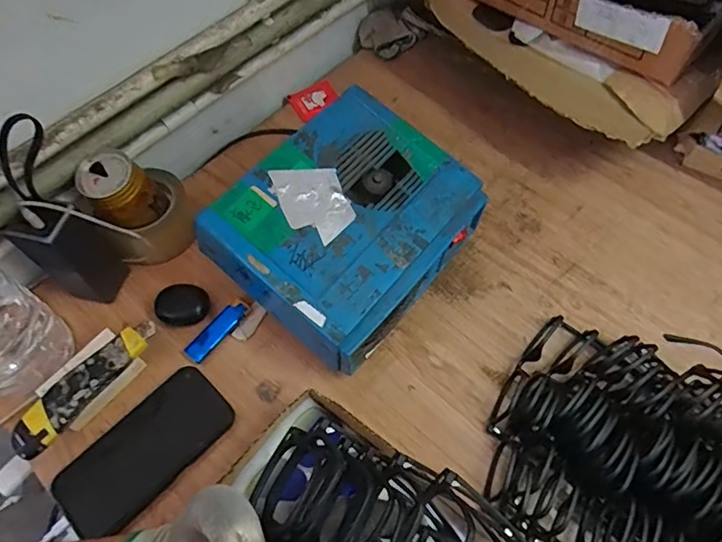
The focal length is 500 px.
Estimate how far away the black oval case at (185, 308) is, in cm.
55.1
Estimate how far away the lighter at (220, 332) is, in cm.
54.6
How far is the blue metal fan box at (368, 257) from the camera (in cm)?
52.2
